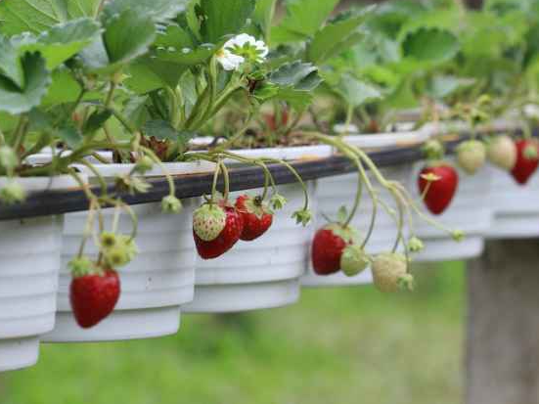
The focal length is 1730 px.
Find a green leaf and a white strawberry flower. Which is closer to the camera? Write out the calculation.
Green leaf: at (314, 9), depth ≈ 114.7 cm
White strawberry flower: at (247, 48), depth ≈ 98.4 cm
Compare the depths: 98.4 < 114.7
Closer: white strawberry flower
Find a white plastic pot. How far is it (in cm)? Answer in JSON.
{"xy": [141, 275], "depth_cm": 102.3}
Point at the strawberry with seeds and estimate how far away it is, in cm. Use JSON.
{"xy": [92, 291], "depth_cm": 91.8}
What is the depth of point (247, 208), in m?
1.02
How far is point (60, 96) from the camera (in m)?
0.94
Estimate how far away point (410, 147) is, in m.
1.28
